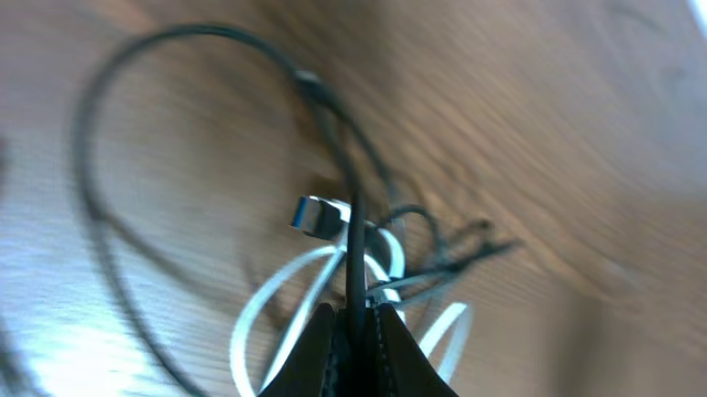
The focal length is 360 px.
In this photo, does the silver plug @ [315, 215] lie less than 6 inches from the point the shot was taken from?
Nope
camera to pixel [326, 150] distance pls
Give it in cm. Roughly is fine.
21
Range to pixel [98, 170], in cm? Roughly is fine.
16
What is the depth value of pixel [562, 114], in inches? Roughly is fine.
12
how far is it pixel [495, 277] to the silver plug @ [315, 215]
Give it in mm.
175
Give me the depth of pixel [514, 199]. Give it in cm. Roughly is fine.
29
